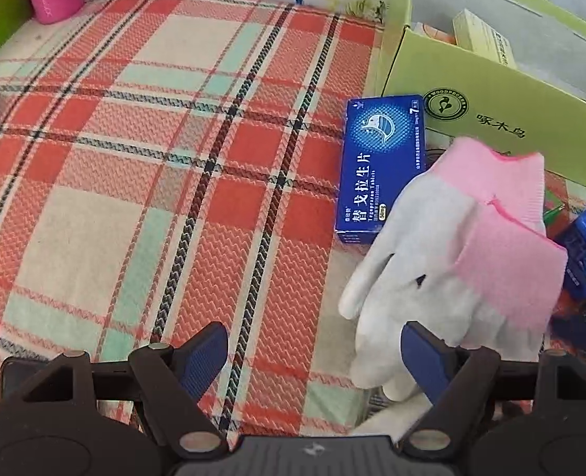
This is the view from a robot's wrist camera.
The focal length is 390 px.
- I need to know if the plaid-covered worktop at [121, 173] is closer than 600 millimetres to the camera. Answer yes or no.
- yes
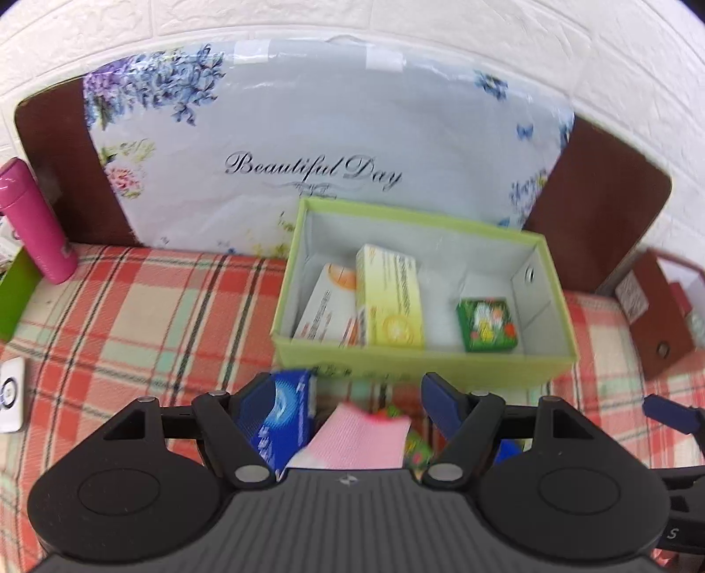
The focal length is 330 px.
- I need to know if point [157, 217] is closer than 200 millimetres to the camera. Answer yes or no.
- no
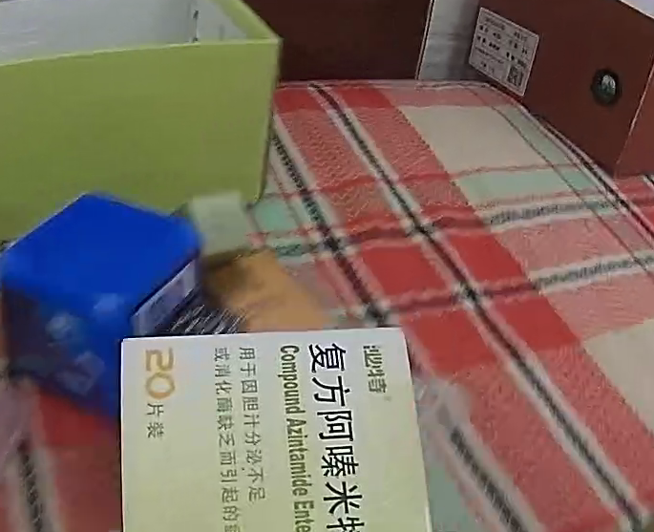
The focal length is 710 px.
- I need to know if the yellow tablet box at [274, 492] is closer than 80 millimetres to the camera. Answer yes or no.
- no
